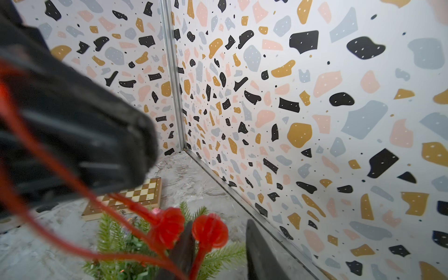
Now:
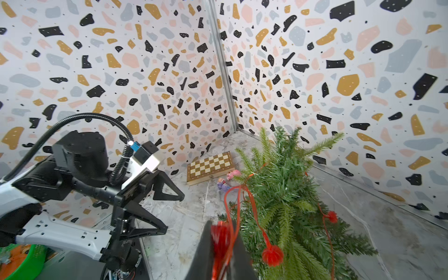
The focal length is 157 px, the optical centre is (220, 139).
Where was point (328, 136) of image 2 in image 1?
[273, 187]
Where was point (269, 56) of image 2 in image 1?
[221, 74]
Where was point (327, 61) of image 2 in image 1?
[281, 100]
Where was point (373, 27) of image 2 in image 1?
[336, 72]
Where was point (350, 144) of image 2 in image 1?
[293, 204]
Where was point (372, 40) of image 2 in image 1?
[333, 88]
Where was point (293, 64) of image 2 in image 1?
[245, 92]
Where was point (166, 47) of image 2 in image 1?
[86, 22]
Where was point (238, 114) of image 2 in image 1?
[187, 131]
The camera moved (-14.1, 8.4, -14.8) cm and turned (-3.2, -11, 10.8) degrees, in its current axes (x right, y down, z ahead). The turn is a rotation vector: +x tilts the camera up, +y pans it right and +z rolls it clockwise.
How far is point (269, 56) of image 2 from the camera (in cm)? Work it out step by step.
Same point in image 1: (221, 74)
Lens distortion: small, but non-square pixels can throw off triangulation
Depth by eye: about 64.1 cm
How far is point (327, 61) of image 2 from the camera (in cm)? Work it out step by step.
Same point in image 1: (281, 100)
Lens distortion: small, but non-square pixels can throw off triangulation
Depth by eye: about 49.4 cm
